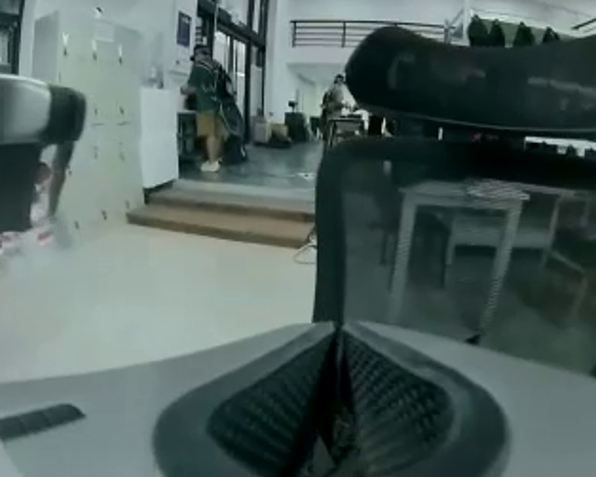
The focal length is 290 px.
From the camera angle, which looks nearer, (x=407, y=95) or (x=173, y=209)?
(x=407, y=95)

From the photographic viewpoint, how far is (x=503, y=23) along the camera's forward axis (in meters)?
1.26

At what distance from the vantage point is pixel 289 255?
7.412ft

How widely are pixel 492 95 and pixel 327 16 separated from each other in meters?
6.85

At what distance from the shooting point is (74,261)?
1959 millimetres

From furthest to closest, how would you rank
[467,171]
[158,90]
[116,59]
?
[158,90]
[116,59]
[467,171]

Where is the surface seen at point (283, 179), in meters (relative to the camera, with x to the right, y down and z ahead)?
(-0.185, -0.721, 3.506)

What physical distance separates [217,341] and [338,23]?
649.0 cm

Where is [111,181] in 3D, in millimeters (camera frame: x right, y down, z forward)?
(-1707, -451, 2388)

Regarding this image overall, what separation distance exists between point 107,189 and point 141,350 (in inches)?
66.54

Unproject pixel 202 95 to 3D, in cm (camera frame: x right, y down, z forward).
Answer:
(-127.5, -176.6, 333.1)

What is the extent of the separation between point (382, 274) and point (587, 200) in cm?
30.0

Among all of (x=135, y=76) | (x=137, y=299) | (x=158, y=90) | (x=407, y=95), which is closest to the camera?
(x=407, y=95)

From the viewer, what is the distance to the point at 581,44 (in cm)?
16.3

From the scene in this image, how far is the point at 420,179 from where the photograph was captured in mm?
370

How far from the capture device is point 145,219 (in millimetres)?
2635

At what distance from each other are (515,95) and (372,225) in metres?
0.26

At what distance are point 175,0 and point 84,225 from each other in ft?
9.79

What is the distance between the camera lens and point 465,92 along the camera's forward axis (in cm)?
24.6

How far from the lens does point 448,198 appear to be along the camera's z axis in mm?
354

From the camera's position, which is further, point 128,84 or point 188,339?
point 128,84

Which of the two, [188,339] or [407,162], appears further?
[188,339]

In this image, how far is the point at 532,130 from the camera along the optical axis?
0.21 metres
